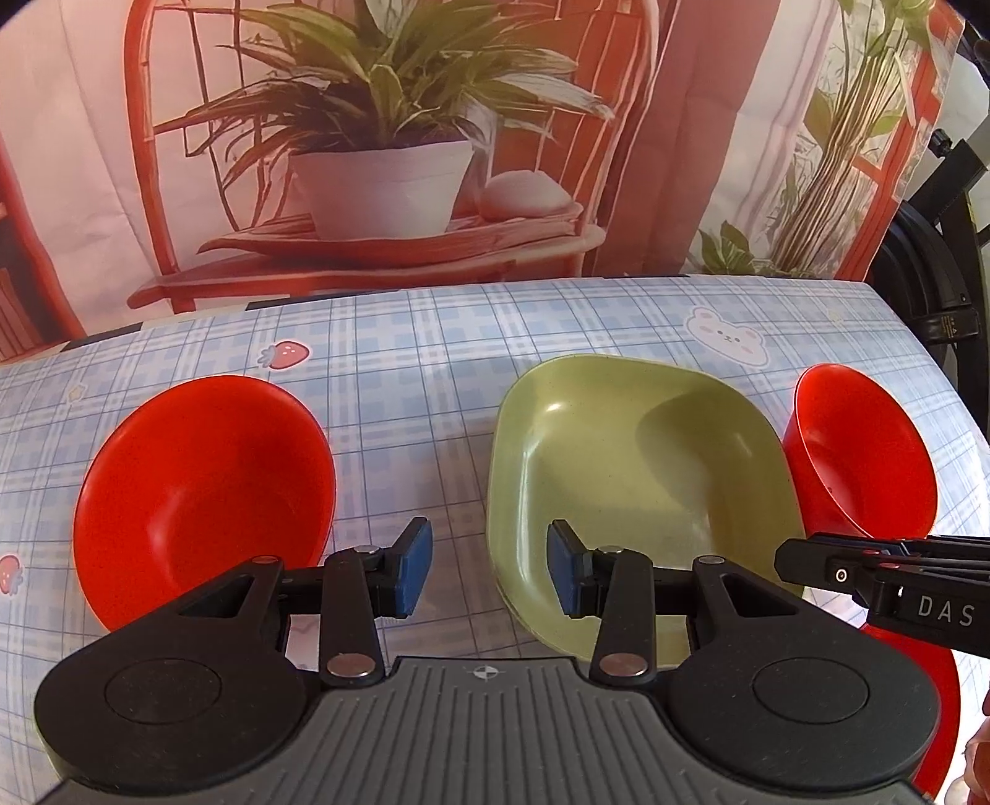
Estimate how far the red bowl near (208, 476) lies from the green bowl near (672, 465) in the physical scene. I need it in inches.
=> 8.8
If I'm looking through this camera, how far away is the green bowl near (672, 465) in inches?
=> 8.8
